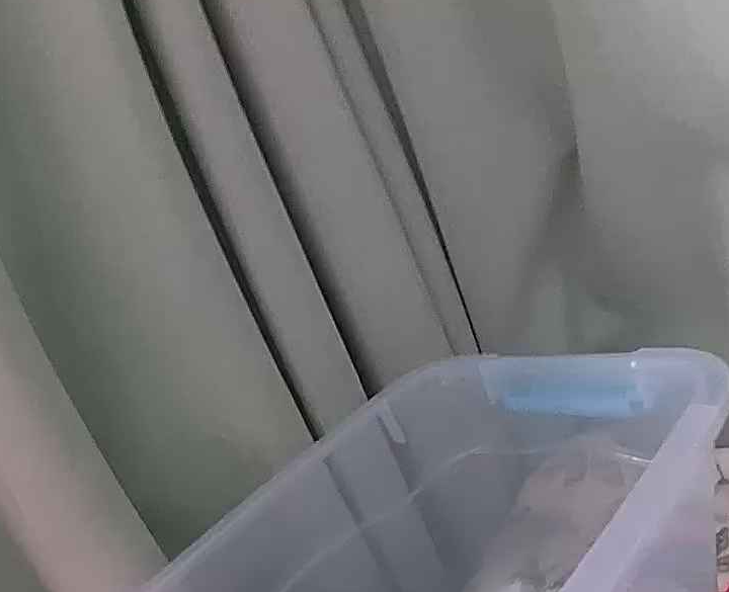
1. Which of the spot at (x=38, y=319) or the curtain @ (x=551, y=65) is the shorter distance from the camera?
The spot at (x=38, y=319).
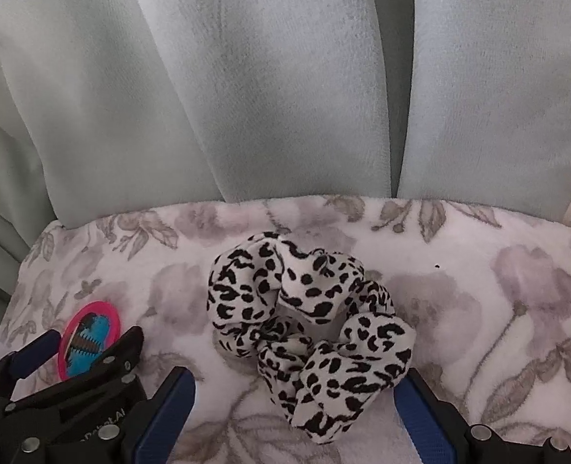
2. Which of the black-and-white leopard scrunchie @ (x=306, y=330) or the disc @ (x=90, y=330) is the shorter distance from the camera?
The black-and-white leopard scrunchie.
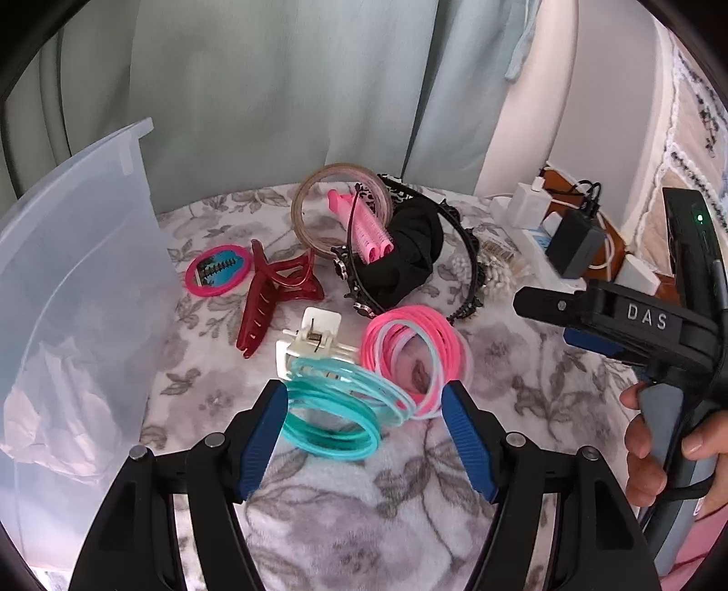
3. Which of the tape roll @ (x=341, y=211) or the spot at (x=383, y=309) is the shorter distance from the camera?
The spot at (x=383, y=309).
